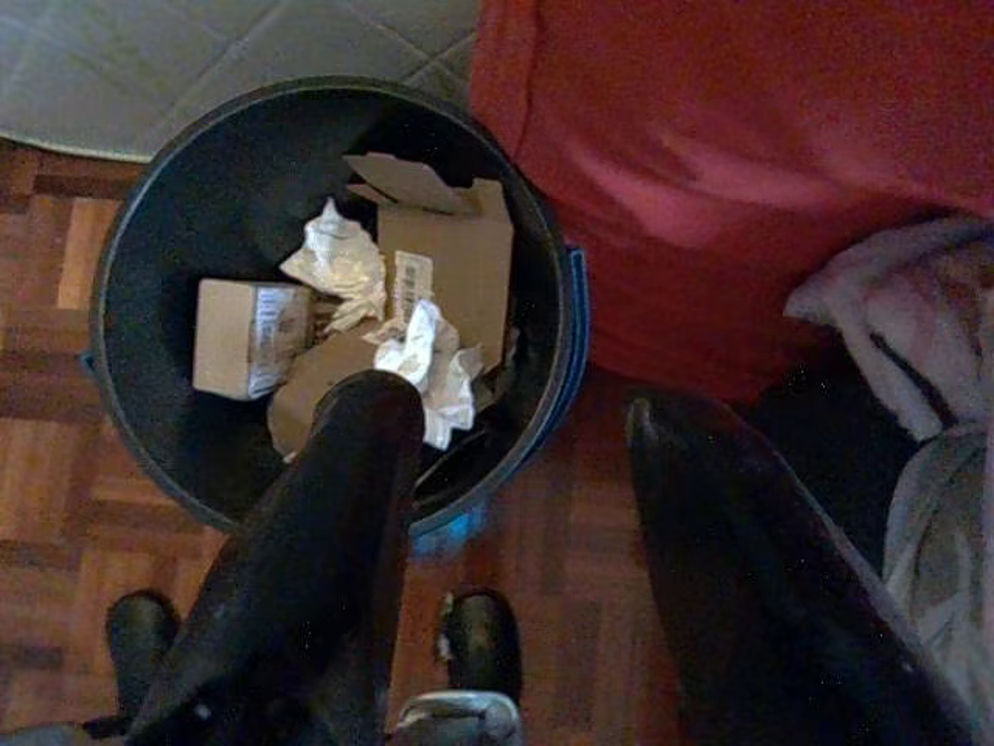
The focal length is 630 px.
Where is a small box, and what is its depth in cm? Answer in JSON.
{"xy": [246, 334], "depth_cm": 45.8}
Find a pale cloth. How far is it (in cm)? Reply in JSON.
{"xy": [915, 389], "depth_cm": 37.1}
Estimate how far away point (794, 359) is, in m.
0.516
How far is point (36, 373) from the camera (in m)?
0.662
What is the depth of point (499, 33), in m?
0.258
